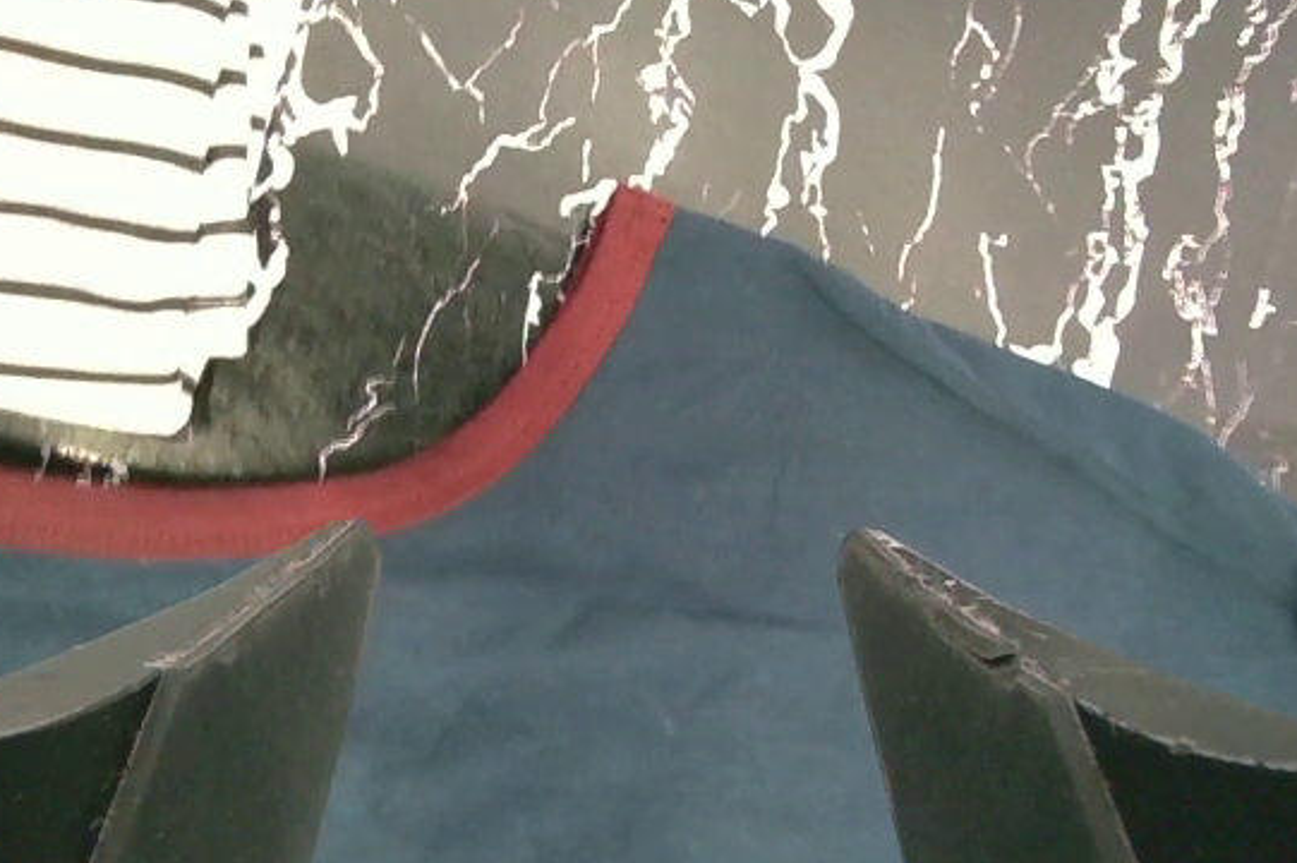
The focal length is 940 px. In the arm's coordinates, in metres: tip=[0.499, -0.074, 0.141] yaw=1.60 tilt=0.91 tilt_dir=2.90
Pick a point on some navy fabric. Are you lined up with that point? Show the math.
Navy fabric: pixel (607, 789)
Going straight down, the gripper lands at: (474, 499)
Offset right in the picture ≈ 0.043 m
Offset up in the picture ≈ -0.091 m
Picture right, in the arm's axes = (cos(yaw), sin(yaw)) = (cos(1.60), sin(1.60)) = (-0.029, 1.000)
Picture up, in the arm's axes = (-sin(yaw), cos(yaw)) = (-1.000, -0.029)
Move = offset right × picture right + offset up × picture up = 0.043 × (-0.029, 1.000) + (-0.091) × (-1.000, -0.029) = (0.090, 0.046) m
Target = tip + move = (0.499, -0.074) + (0.090, 0.046) = (0.589, -0.028) m
Distance to move = √(0.090² + 0.046²) = 0.101 m
Lined up (within 0.02 m)? 0.101 ≥ 0.02, so no
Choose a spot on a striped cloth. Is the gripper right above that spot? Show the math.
Striped cloth: pixel (65, 238)
Going straight down, the gripper lands at: (474, 499)
Offset right in the picture ≈ -0.098 m
Offset up in the picture ≈ 0.063 m
Picture right, in the arm's axes = (cos(yaw), sin(yaw)) = (cos(1.60), sin(1.60)) = (-0.029, 1.000)
Picture up, in the arm's axes = (-sin(yaw), cos(yaw)) = (-1.000, -0.029)
Move = offset right × picture right + offset up × picture up = -0.098 × (-0.029, 1.000) + 0.063 × (-1.000, -0.029) = (-0.060, -0.100) m
Target = tip + move = (0.499, -0.074) + (-0.060, -0.100) = (0.439, -0.174) m
Distance to move = √((-0.060)² + (-0.100)²) = 0.117 m
Lined up (within 0.02 m)? 0.117 ≥ 0.02, so no
